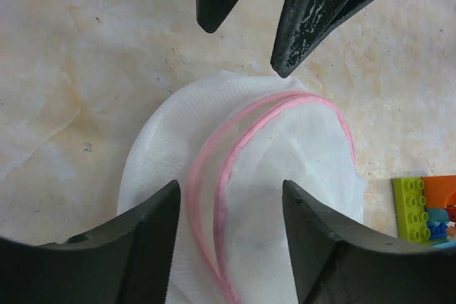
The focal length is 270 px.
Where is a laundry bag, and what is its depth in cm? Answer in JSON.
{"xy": [243, 133], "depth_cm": 15.3}
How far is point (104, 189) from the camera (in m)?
0.170
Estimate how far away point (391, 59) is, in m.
0.307
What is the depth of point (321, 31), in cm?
11.2
